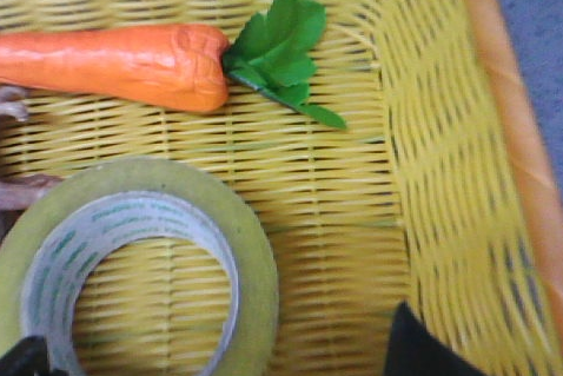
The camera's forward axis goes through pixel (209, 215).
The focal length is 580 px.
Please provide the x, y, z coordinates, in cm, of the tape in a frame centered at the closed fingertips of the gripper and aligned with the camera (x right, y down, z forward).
(-3.9, -3.7, 11.9)
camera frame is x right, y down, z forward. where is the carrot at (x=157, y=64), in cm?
(-2.4, -6.8, 26.3)
